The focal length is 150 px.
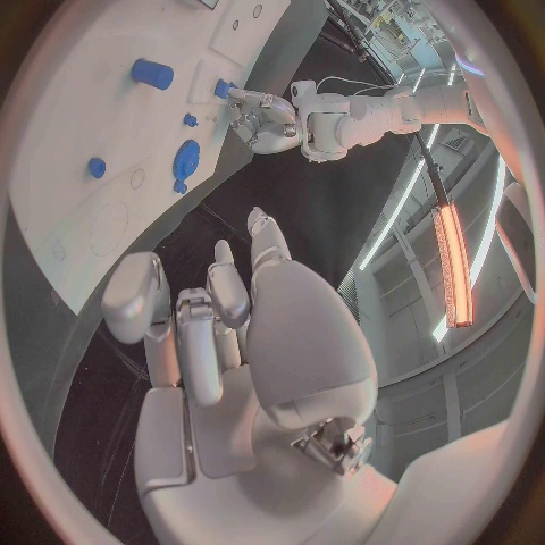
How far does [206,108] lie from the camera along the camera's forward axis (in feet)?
0.613

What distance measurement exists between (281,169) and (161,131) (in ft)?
2.921

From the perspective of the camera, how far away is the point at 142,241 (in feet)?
0.711

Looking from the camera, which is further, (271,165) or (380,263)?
(380,263)

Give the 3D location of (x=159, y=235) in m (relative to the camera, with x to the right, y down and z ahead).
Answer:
(-0.227, -0.062, 0.272)

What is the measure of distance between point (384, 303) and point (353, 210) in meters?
1.987

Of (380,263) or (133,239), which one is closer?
(133,239)

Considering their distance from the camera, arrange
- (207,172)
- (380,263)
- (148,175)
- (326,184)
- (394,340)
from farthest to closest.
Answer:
(380,263), (394,340), (326,184), (207,172), (148,175)

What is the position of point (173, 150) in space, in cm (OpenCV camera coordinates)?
(-14.4, -14.9, 17.9)

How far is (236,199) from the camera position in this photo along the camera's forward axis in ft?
3.070

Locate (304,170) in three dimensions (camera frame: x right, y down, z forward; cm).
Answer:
(25.0, -54.2, 92.0)

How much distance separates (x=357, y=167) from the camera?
925 mm

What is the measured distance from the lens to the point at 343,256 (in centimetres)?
120.7

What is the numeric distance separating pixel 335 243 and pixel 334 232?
0.080m

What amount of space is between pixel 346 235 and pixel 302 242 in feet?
1.272

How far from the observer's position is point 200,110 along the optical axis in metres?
0.179

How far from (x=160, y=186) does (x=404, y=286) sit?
3.102 metres

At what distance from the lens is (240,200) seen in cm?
94.0

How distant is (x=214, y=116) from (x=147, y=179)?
0.497ft

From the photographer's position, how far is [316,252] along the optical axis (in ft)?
3.840

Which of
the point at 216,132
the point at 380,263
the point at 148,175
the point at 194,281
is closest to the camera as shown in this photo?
the point at 148,175

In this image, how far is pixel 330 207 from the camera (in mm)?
1038

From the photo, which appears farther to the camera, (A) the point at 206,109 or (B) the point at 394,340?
(B) the point at 394,340
